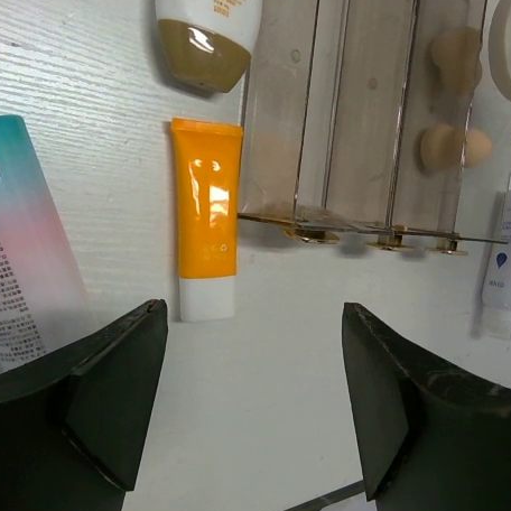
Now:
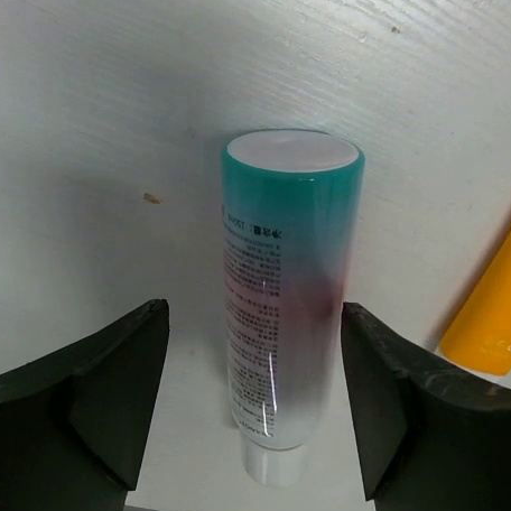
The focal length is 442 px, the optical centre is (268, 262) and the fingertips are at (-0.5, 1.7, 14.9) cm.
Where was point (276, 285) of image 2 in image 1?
out of view
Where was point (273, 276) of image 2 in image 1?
out of view
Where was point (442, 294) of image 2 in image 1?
[159, 232]
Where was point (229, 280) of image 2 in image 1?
out of view
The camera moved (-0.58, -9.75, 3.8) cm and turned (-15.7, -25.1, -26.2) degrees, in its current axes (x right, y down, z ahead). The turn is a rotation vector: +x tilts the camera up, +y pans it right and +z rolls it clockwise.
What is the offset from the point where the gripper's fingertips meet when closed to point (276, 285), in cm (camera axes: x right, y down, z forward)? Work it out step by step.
Match in image 1: out of view, so can't triangulate
Estimated depth ~ 13.7 cm
Right of the camera = (x - centre x) * depth / focal length = (276 - 268) * 13.7 / 442 = 0.2 cm
Down from the camera = (y - centre y) * depth / focal length = (285 - 262) * 13.7 / 442 = 0.7 cm
From the fingertips = (right, down, depth) - fingertips = (0.2, 0.7, 13.7) - (-0.5, 1.7, 14.9) = (0.7, -1.0, -1.2) cm
Would closing now pinch that exact spot? maybe
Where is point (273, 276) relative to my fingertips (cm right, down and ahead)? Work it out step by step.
Match in image 1: out of view, so can't triangulate
Estimated depth ~ 13.5 cm
Right of the camera = (x - centre x) * depth / focal length = (273 - 268) * 13.5 / 442 = 0.2 cm
Down from the camera = (y - centre y) * depth / focal length = (276 - 262) * 13.5 / 442 = 0.4 cm
From the fingertips = (right, down, depth) - fingertips = (0.2, 0.4, 13.5) - (-0.5, 1.7, 14.9) = (0.7, -1.3, -1.4) cm
Would closing now pinch that exact spot? no
